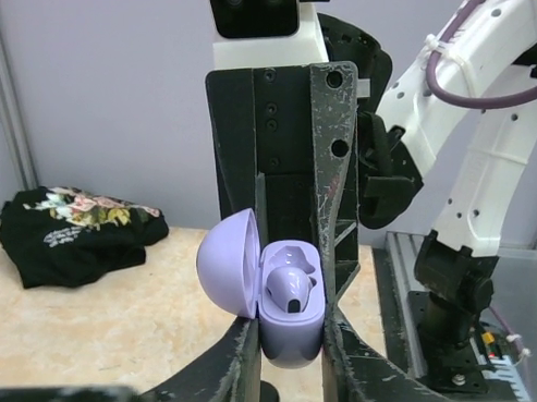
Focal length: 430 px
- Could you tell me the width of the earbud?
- 14 millimeters
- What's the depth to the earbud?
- 126 millimeters
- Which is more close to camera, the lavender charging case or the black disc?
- the lavender charging case
